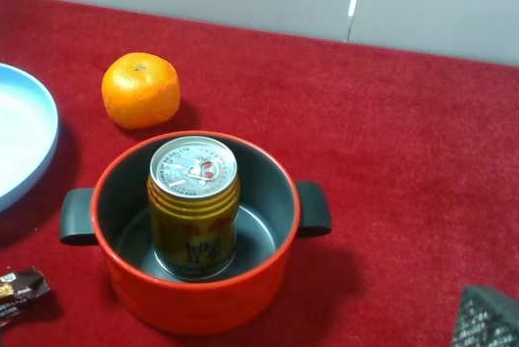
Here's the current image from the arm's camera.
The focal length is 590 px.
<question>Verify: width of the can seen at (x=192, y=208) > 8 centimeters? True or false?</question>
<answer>false</answer>
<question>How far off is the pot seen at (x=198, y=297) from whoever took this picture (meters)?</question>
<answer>Its depth is about 0.372 meters.</answer>
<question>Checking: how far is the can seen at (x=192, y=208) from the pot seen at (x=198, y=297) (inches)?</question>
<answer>Around 2.3 inches, point to point.</answer>
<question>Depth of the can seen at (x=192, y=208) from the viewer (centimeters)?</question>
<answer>Depth: 38.9 centimeters.</answer>
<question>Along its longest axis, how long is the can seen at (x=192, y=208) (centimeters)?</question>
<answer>Roughly 10.1 centimeters.</answer>
